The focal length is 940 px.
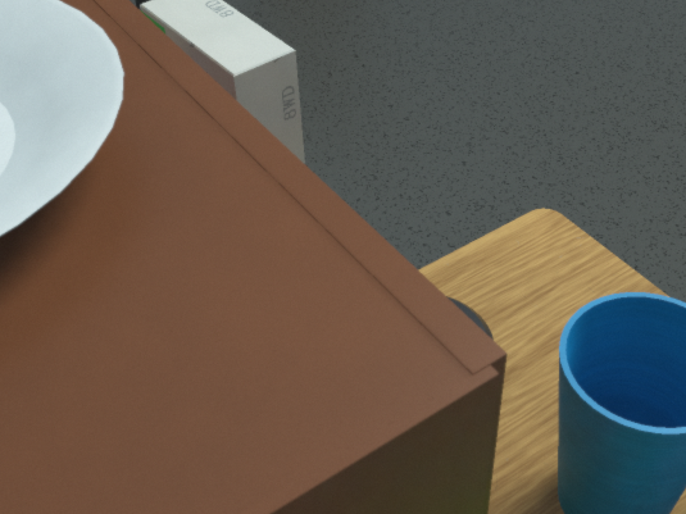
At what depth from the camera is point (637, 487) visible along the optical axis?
1.389 ft

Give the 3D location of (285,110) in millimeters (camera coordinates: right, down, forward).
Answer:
(-30, -76, 488)

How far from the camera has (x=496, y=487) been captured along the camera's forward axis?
0.501 metres

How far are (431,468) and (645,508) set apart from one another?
238 mm

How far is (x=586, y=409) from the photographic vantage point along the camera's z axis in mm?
402

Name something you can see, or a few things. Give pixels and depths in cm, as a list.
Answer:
- cup (645, 385): 47.3 cm

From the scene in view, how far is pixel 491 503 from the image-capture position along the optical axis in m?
0.494

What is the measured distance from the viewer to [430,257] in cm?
195.7

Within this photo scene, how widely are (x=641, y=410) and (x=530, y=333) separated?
0.351 ft

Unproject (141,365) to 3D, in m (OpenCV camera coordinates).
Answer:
(-0.051, 0.028, 0.243)

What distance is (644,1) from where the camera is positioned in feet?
8.858

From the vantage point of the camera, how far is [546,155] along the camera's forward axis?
2189 millimetres

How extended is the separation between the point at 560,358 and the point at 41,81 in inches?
9.63

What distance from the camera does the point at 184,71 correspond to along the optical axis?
1.122ft
